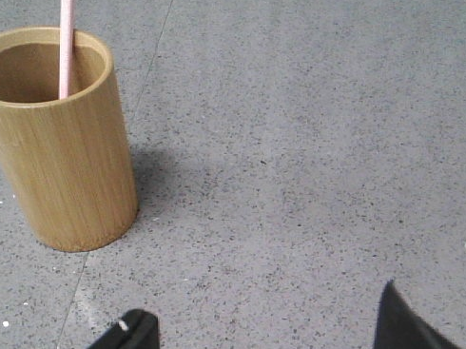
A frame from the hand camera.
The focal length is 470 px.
Hey, is the yellow-brown bamboo cylinder at pixel 52,137 within 0.26 m of your fingertips right now? Reply YES or NO. Answer: YES
how far to the salmon-pink chopstick at pixel 67,44 from the fingertips
I need it in m. Answer: 0.246 m
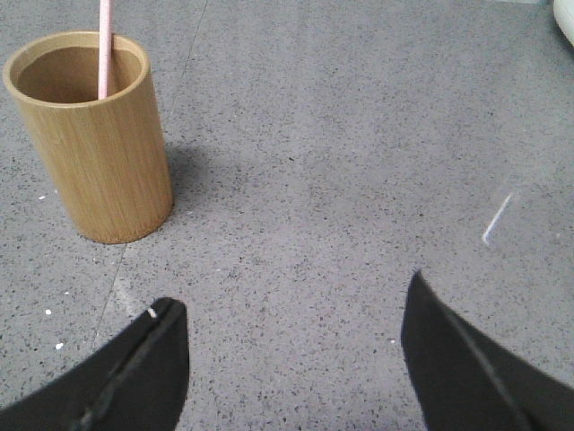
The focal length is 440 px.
Hey, is the thin salmon-pink chopstick at pixel 103,50 within 0.2 m of your fingertips right now? Reply YES or NO. Answer: NO
how far to the bamboo holder at pixel 94,134 from the fingertips
I need it in m. Answer: 0.195 m
